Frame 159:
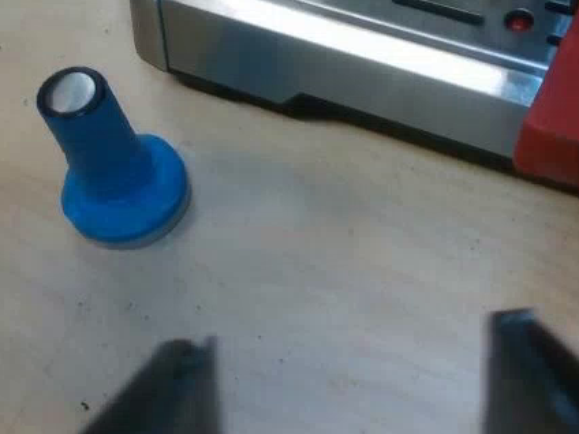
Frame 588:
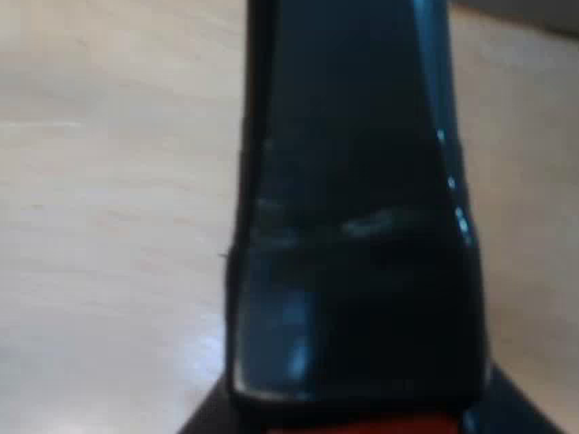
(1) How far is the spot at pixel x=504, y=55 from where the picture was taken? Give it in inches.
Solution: 11.7 inches
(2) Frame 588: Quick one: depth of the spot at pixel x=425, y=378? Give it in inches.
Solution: 3.2 inches
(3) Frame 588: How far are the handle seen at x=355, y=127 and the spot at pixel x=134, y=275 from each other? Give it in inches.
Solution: 8.6 inches
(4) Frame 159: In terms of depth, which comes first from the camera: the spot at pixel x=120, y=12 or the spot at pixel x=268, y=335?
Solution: the spot at pixel x=268, y=335
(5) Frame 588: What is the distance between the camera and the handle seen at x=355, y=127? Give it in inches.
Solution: 3.3 inches
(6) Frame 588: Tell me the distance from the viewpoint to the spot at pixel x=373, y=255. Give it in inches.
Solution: 3.2 inches
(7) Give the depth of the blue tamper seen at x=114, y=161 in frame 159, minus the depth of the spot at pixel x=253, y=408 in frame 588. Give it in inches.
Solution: 9.3 inches
